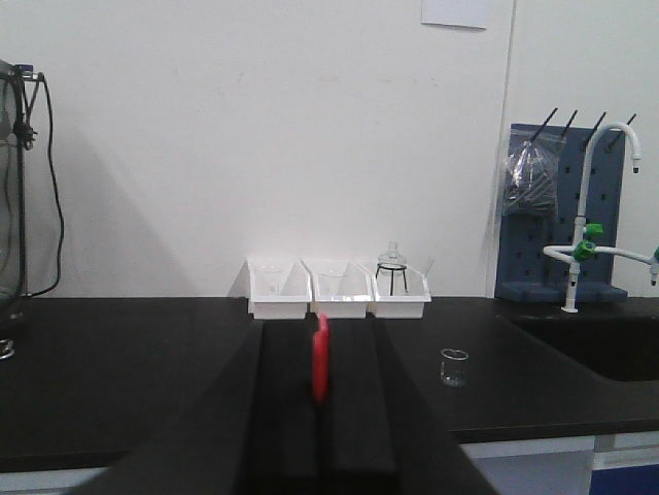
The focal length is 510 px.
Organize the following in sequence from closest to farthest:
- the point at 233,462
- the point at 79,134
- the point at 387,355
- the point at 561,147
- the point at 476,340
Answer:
the point at 233,462, the point at 387,355, the point at 476,340, the point at 79,134, the point at 561,147

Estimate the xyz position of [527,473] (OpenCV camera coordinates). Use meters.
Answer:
(0.366, 0.429, 0.891)

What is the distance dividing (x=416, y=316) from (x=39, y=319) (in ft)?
3.009

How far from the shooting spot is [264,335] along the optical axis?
0.113m

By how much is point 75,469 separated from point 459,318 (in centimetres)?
98.3

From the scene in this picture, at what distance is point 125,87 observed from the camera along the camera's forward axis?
4.309 ft

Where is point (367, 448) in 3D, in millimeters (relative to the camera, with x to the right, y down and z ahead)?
(7, 33, 76)

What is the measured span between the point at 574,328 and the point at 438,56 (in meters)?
0.858

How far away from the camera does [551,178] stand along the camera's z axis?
150.7 centimetres

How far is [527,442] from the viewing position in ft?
2.721

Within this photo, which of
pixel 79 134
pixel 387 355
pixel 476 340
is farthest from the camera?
pixel 79 134

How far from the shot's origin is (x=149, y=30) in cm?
130.4

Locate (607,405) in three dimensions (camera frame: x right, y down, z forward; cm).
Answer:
(51.8, 32.0, 91.6)

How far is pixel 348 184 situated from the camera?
1.469 m

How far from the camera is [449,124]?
1.501 m

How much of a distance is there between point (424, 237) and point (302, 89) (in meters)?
0.569

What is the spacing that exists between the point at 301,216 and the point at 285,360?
53.33 inches

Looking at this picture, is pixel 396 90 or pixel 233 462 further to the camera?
pixel 396 90

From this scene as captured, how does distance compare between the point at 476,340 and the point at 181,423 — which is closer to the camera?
the point at 181,423

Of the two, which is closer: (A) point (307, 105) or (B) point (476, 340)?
(B) point (476, 340)

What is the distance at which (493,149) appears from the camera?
1.541 m

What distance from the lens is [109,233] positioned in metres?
1.360

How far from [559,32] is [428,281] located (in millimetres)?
833
